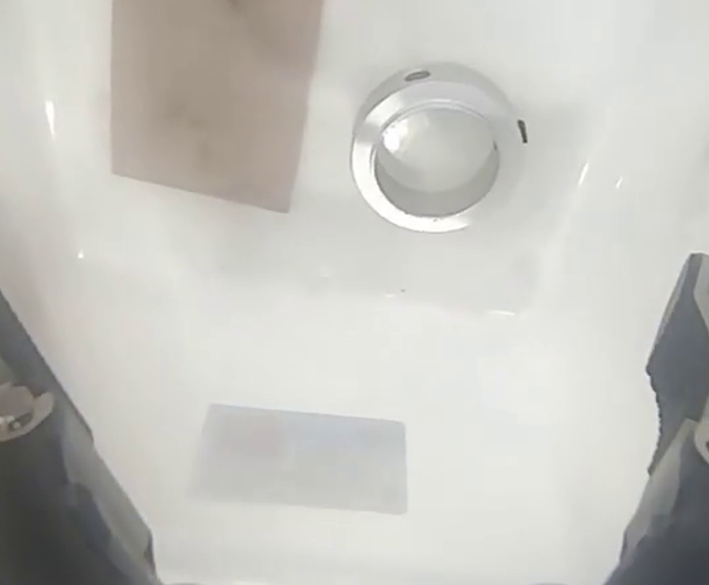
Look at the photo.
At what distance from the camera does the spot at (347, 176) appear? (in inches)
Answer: 7.8 in
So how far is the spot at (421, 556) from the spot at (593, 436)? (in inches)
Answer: 2.3 in
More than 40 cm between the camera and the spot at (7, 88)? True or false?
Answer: False
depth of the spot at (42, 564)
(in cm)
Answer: 7.3 cm
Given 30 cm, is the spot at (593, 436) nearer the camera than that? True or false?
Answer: True
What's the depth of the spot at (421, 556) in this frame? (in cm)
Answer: 17.4 cm
